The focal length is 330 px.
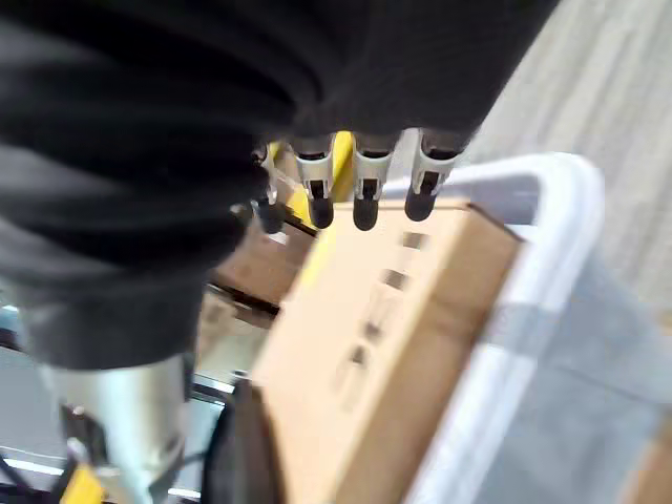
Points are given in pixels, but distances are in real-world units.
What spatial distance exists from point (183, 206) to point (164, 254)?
11mm

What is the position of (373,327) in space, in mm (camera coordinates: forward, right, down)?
(280, 45, 50)

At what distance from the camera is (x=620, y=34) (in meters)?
0.799

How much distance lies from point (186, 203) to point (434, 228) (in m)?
0.229

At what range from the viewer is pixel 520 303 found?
0.773 feet

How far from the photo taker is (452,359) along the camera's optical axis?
251mm

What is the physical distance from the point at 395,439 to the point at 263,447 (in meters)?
0.151

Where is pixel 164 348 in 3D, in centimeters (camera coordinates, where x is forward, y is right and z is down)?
(8.1, -3.8, 2.0)

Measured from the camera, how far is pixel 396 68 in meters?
0.070

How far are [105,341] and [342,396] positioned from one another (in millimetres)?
235

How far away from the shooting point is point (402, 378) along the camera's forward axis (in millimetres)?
247

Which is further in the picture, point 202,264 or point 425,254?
point 425,254

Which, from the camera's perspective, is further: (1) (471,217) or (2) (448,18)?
(1) (471,217)

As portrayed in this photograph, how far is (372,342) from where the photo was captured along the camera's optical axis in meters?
0.273

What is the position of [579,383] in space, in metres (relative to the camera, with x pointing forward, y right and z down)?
(0.288, 0.225, 0.101)

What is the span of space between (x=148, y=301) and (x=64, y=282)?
15 millimetres

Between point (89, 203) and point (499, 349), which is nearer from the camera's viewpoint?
point (89, 203)

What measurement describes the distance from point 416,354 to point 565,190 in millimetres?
152

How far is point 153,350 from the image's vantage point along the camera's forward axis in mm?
80

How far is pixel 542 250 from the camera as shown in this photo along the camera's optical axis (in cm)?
23.2

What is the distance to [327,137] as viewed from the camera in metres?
0.095
